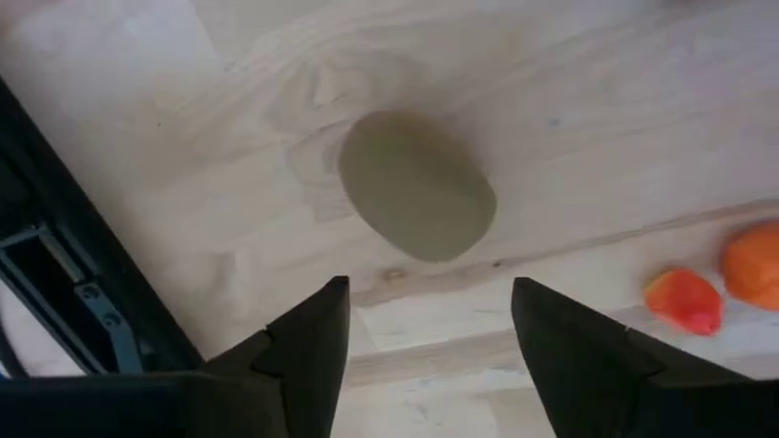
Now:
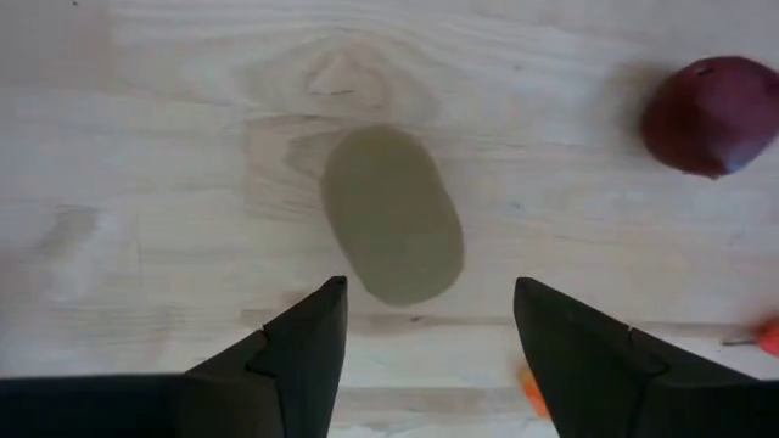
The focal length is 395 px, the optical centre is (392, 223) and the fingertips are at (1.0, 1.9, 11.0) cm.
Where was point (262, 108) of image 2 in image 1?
[292, 137]
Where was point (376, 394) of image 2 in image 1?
[498, 338]
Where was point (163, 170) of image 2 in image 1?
[254, 208]
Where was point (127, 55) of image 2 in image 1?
[197, 140]
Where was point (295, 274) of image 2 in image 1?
[375, 253]
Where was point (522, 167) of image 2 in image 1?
[540, 81]
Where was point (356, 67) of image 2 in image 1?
[339, 71]
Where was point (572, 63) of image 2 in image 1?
out of view
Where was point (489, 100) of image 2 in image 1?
[472, 34]
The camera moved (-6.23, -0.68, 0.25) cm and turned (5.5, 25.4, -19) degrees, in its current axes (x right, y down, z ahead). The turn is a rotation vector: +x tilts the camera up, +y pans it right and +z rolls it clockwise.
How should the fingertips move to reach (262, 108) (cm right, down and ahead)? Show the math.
Same point in image 1: (292, 137)
Lens distortion: small
With the camera's turn undone = (292, 137) rotated by (-5.5, -25.4, 19) degrees = (113, 95)
Shift in x = 113 - 262 = -149 px
Pixels from centre = 113 - 392 = -279 px
Depth = (focal length * move right - pixels from centre * move ahead) / shift = (395 * (-6.23) - (-279) * 0.25) / (-149) = (-2460.85 - (-69.75)) / (-149) = -2391.1 / (-149) = 16.0 cm
Right of the camera = (x - centre x) * depth / focal length = (262 - 392) * 16.0 / 395 = -5.3 cm
Down from the camera = (y - centre y) * depth / focal length = (108 - 223) * 16.0 / 395 = -4.7 cm
From the fingertips = (right, down, depth) - fingertips = (-5.3, -4.7, 16.0) - (1.0, 1.9, 11.0) = (-6.3, -6.6, 5.0) cm
Between the fingers? no
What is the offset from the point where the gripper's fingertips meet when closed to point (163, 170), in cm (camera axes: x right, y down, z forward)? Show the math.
Same point in image 1: (254, 208)
Lens distortion: small
With the camera's turn undone = (254, 208) rotated by (-5.5, -25.4, 19) degrees = (19, 154)
Shift in x = 19 - 163 = -144 px
Pixels from centre = 19 - 392 = -373 px
Depth = (focal length * move right - pixels from centre * move ahead) / shift = (395 * (-6.23) - (-373) * 0.25) / (-144) = (-2460.85 - (-93.25)) / (-144) = -2367.6 / (-144) = 16.4 cm
Right of the camera = (x - centre x) * depth / focal length = (163 - 392) * 16.4 / 395 = -9.5 cm
Down from the camera = (y - centre y) * depth / focal length = (170 - 223) * 16.4 / 395 = -2.2 cm
From the fingertips = (right, down, depth) - fingertips = (-9.5, -2.2, 16.4) - (1.0, 1.9, 11.0) = (-10.5, -4.1, 5.4) cm
Between the fingers? no
